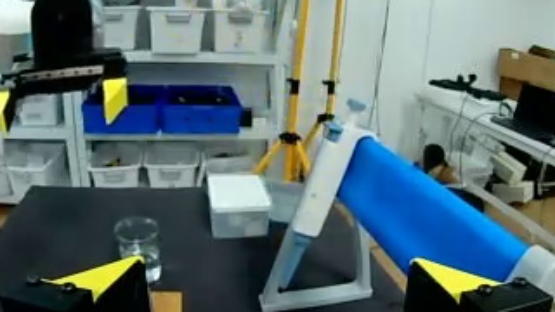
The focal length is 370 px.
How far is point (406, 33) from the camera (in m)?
2.62
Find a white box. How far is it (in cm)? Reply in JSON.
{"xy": [240, 196], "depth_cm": 65.0}
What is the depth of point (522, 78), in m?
2.65
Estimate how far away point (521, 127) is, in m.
1.72
